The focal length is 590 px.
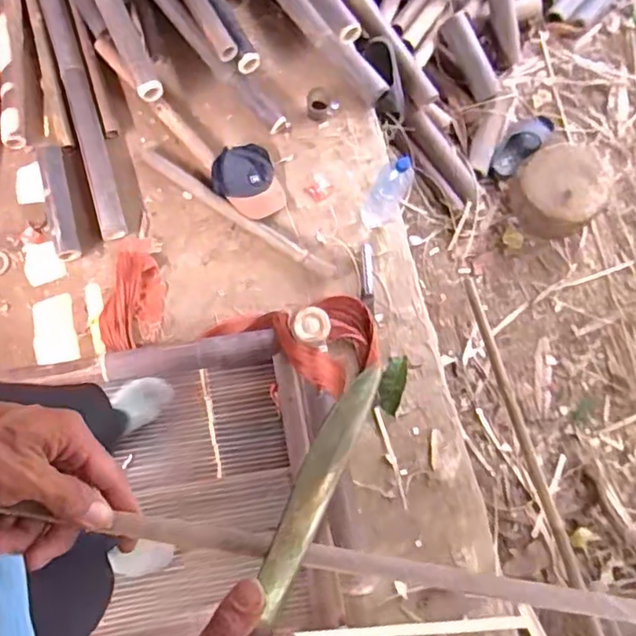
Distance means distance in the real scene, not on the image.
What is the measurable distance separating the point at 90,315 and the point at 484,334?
1192 millimetres

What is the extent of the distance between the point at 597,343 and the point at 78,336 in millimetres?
1545

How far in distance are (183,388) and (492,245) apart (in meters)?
1.167

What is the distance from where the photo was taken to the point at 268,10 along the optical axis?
176.2cm

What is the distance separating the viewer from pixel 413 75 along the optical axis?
1.828 m

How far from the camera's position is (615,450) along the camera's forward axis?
1.891 meters

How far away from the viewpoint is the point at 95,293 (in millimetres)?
1578

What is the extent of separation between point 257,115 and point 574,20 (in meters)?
1.143

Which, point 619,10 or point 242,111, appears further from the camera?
point 619,10

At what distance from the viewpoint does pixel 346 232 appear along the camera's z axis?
1699mm

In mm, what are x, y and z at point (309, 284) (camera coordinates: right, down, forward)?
(-39, -94, 1669)

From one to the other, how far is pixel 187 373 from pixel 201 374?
0.031 m

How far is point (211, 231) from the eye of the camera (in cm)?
165.3

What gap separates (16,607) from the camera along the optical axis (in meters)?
0.488

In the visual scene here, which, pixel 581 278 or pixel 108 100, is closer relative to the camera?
pixel 108 100

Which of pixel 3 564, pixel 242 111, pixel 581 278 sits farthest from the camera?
pixel 581 278

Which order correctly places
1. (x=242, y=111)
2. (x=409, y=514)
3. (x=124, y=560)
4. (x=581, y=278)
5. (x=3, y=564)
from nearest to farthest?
(x=3, y=564) → (x=124, y=560) → (x=409, y=514) → (x=242, y=111) → (x=581, y=278)

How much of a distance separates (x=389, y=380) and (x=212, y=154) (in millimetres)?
826

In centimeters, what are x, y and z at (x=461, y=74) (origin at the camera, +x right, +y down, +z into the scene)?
(45.2, -80.8, 204.7)

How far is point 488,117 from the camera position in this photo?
1.994m

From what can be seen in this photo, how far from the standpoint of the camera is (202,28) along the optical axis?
1.644m

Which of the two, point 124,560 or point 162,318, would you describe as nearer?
point 124,560

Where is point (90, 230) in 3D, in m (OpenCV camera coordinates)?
(-0.655, -0.250, 1.595)
